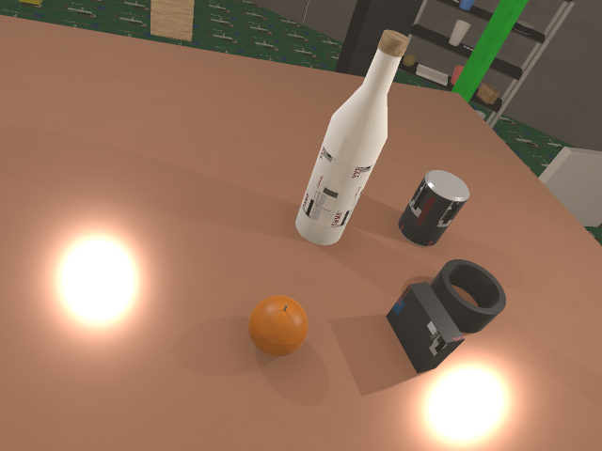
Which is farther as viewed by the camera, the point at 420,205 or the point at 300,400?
the point at 420,205

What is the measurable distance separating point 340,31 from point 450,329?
3399mm

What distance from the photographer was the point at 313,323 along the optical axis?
51.1cm

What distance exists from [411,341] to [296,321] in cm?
16.2

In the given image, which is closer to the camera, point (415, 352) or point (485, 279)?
point (415, 352)

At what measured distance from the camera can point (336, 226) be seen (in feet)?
1.944

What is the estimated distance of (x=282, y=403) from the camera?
42.9 centimetres

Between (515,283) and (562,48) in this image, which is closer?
(515,283)

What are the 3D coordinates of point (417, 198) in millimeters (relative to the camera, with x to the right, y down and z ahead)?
(184, -42, 639)

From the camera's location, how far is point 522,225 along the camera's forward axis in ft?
2.634

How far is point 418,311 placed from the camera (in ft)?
1.599

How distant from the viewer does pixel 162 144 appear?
2.264ft

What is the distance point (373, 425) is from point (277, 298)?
0.172m

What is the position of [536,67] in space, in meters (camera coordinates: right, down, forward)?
(1.709, -1.149, 2.929)

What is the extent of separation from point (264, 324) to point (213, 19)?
10.375 ft

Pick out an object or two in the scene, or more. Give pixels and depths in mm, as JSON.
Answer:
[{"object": "can", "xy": [433, 208], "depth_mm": 619}]

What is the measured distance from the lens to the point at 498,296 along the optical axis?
1.866 feet

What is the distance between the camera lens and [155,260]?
0.517m
